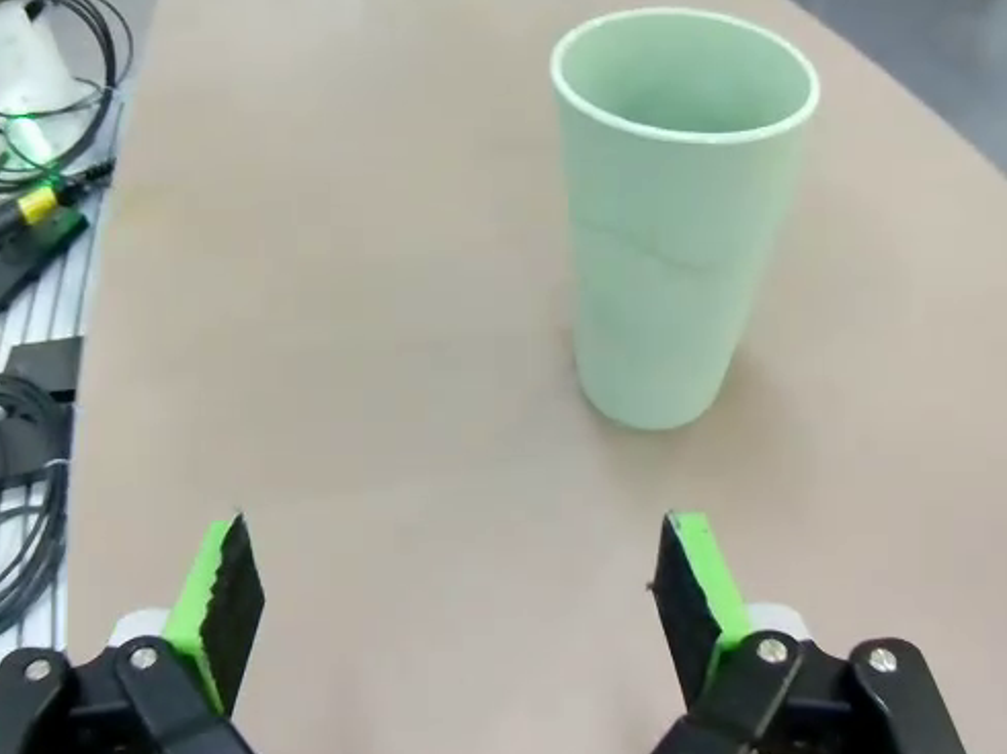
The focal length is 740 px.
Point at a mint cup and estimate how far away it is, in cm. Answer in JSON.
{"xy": [688, 105], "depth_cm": 26.5}
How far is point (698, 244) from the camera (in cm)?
22.7
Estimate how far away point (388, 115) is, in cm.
51.0
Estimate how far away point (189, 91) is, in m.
0.580
